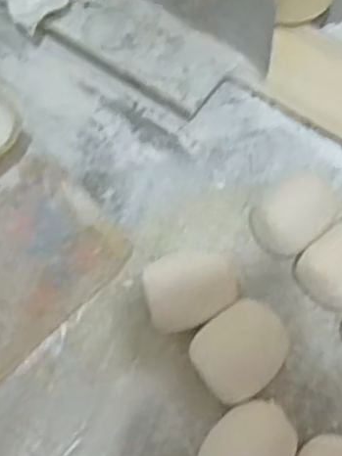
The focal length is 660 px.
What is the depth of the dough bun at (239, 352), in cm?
43.8
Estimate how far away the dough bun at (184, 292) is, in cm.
45.0
